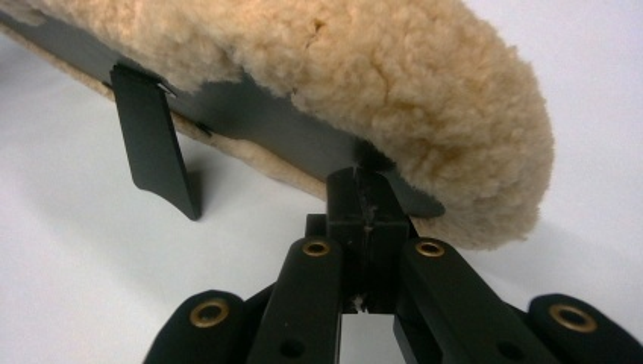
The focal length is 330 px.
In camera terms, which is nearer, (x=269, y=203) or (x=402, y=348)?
(x=402, y=348)

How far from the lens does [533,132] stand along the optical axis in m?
0.061

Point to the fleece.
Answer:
[364,84]

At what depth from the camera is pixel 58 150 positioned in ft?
0.695

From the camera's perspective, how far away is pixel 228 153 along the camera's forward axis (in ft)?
0.638

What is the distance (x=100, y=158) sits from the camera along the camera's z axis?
0.205 m

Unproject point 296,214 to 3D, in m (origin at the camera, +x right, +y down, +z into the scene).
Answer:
(-0.013, 0.017, 0.171)

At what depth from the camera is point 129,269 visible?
0.163 m

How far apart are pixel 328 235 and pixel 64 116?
0.244 meters

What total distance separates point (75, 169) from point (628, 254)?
0.296 m

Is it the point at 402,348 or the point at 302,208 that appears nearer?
the point at 402,348

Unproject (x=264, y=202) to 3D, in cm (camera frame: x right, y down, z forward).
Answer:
(-3.0, 1.1, 17.6)

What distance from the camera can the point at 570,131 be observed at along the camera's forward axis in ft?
0.597

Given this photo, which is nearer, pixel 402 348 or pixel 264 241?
pixel 402 348

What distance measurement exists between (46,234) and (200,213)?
0.283ft

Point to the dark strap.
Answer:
(304, 140)

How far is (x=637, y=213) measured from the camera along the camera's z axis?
0.154 m

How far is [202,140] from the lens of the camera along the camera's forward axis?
202mm

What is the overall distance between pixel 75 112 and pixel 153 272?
14.8 cm
